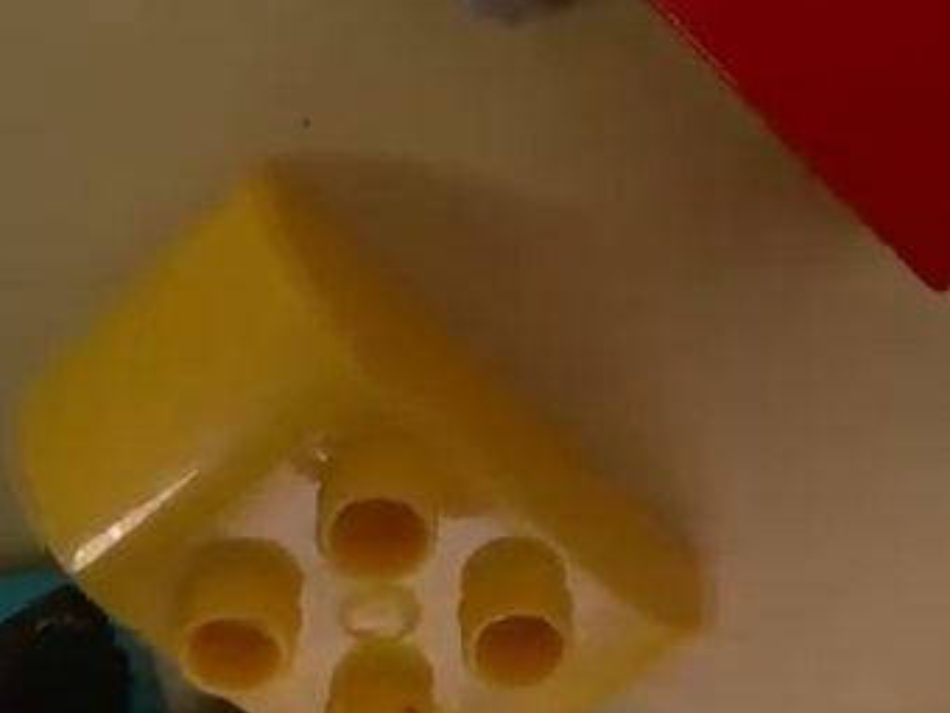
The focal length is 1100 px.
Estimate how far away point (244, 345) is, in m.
0.088
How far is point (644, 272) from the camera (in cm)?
10.8
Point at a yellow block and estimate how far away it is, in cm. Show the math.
Pixel: (291, 485)
Edge pixels: (204, 686), (487, 372)
Apparent size = sqrt((487 - 204)^2 + (686 - 372)^2) = 423 px
Actual size: about 3.7 cm
Depth = focal length * actual size / apparent size = 1100 * 3.7 / 423 = 9.6 cm
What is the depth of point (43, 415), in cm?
9.5
